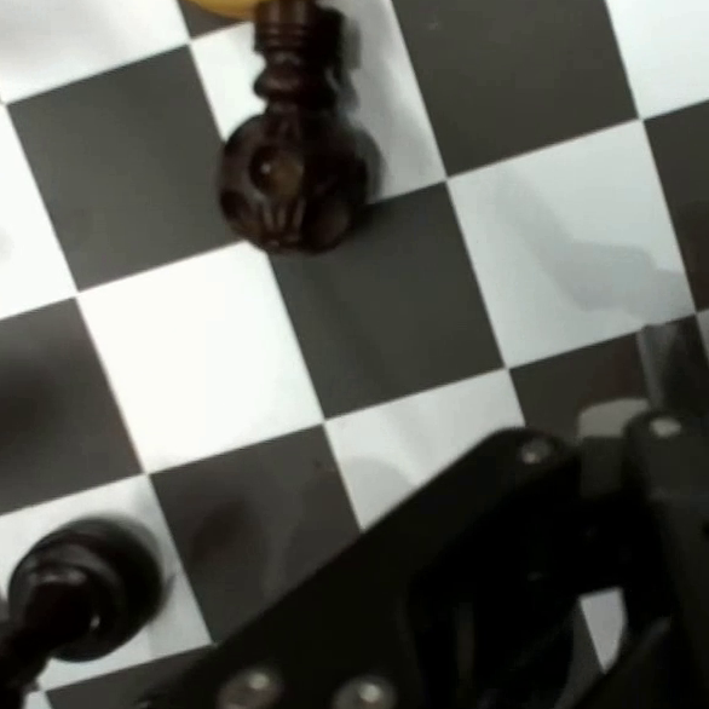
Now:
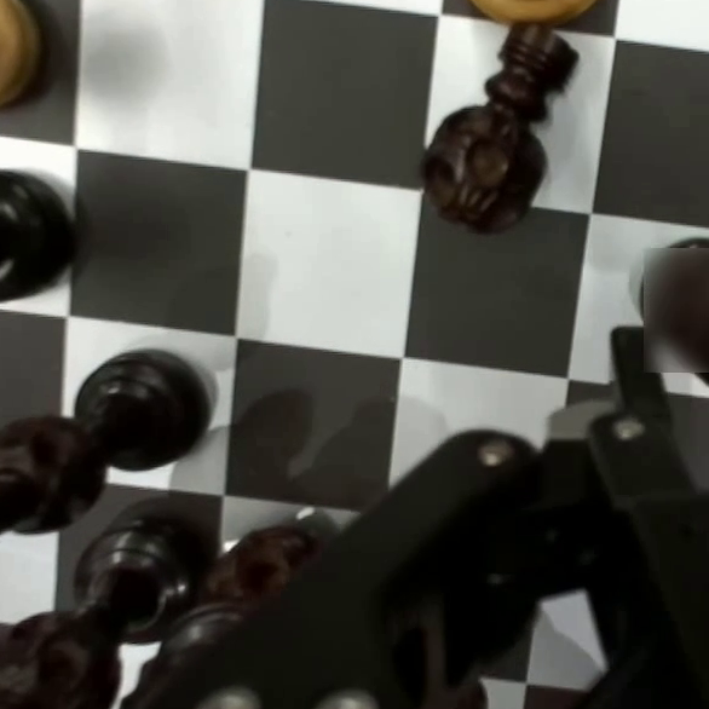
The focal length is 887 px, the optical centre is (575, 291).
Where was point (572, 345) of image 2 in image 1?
[495, 330]
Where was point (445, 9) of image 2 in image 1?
[192, 32]
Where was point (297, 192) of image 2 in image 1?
[134, 295]
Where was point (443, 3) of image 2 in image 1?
[187, 27]
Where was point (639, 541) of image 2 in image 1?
on the gripper
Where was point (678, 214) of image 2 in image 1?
[540, 138]
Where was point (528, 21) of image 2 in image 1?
[268, 0]
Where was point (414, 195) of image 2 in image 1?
[254, 244]
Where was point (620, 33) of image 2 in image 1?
out of view
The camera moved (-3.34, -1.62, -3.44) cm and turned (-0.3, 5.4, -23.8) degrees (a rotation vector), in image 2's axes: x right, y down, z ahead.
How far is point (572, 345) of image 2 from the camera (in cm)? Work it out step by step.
In image 1: (495, 330)
Lens distortion: small
With the camera's turn undone = (495, 330) rotated by (0.3, -5.4, 23.8) degrees = (404, 273)
Shift in x = 404 - 572 = -168 px
Pixels from centre = 404 - 575 = -171 px
Depth = (focal length × move right - pixels from centre × move ahead) / shift = (887 × (-3.34) - (-171) × (-3.44)) / (-168) = (-2962.58 - 588.24) / (-168) = -3550.82 / (-168) = 21.1 cm
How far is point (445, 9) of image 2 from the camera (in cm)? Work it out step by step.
In image 1: (192, 32)
Lens distortion: small
With the camera's turn undone = (192, 32) rotated by (0.3, -5.4, 23.8) degrees = (237, -139)
Shift in x = 237 - 445 = -208 px
Pixels from centre = 237 - 575 = -338 px
Depth = (focal length × move right - pixels from centre × move ahead) / shift = (887 × (-3.34) - (-338) × (-3.44)) / (-208) = (-2962.58 - 1162.72) / (-208) = -4125.3 / (-208) = 19.8 cm
